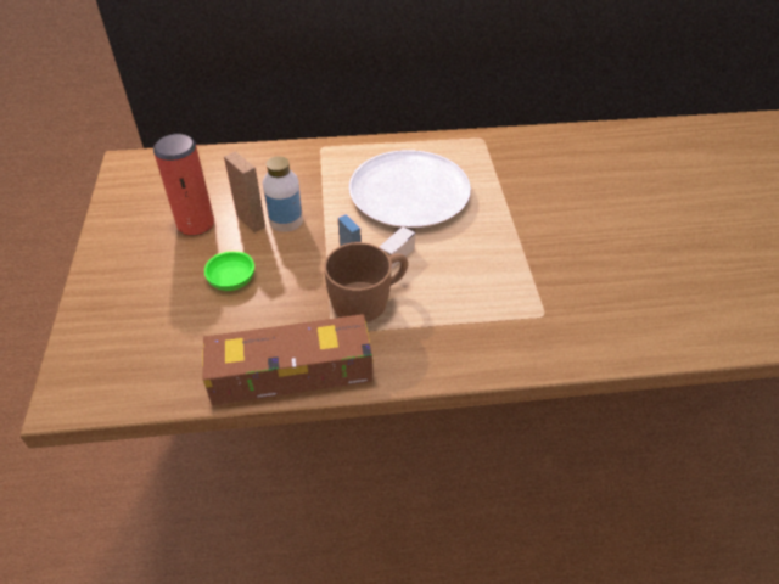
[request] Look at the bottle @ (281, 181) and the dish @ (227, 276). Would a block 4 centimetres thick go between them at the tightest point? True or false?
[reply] True
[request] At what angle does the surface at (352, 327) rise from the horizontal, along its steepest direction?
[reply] 0 deg
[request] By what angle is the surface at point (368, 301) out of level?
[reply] 87 deg
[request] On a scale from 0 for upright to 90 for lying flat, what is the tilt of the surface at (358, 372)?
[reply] 0 deg
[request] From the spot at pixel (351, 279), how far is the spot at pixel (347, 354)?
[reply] 16 centimetres
